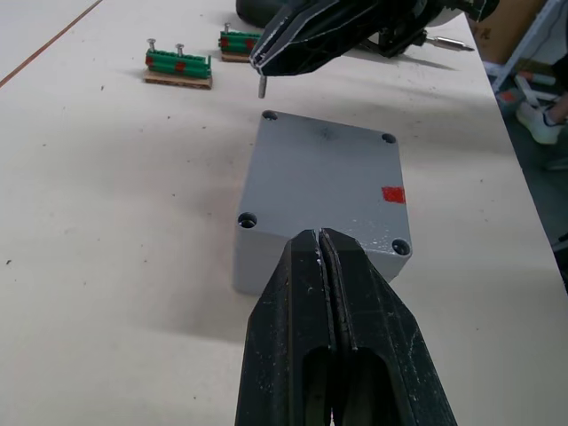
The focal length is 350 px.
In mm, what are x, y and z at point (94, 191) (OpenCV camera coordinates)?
(-106, -10, 193)

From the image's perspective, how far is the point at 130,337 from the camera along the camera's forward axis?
151mm

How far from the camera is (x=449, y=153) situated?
0.886 ft

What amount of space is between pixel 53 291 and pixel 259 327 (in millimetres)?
139

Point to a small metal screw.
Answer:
[264, 86]

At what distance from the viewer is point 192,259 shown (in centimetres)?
17.9

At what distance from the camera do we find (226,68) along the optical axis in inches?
11.36

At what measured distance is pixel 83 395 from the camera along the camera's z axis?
13.5 cm

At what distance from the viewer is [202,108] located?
25.2cm

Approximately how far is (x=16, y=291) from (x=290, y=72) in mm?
161

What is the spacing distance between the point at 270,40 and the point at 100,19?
0.761 feet

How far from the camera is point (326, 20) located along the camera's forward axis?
0.15m

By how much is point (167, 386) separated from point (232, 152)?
14.2 cm

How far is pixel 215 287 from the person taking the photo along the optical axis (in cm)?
17.2

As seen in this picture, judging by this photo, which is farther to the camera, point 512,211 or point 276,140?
point 512,211

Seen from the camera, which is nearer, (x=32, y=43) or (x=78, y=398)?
(x=78, y=398)

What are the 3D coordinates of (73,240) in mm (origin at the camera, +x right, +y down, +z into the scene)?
(-106, 16, 173)

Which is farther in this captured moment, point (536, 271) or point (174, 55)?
point (174, 55)
